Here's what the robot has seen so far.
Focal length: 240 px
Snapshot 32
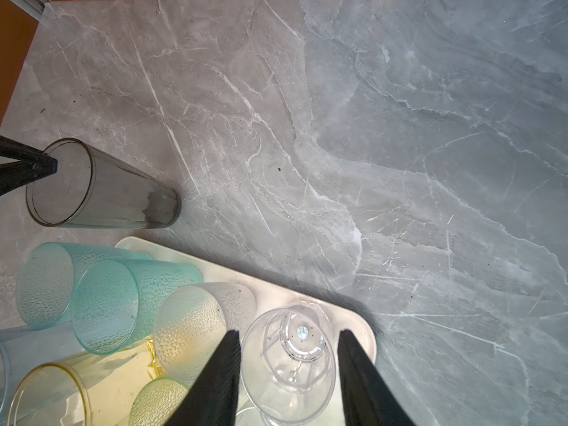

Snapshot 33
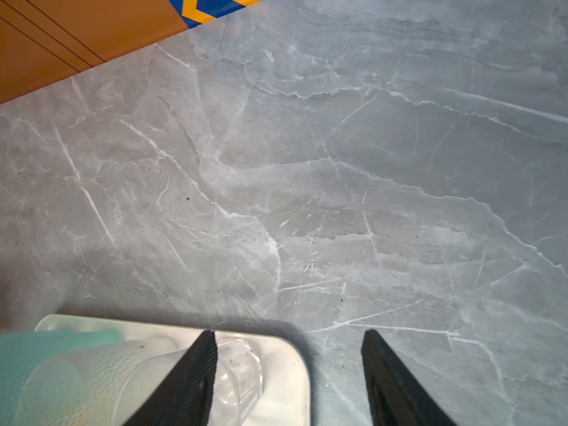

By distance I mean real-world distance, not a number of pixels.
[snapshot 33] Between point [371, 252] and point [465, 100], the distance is 163 mm.
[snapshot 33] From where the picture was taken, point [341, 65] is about 273 mm away.
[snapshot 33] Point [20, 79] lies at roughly 521 mm from the camera.
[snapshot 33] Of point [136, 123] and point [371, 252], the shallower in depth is point [371, 252].
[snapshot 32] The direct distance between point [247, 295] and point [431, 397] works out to 220 mm.
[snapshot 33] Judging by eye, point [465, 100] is 219 mm from the camera.
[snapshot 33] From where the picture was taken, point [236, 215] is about 282 mm away.
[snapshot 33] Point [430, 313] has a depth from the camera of 197 mm.
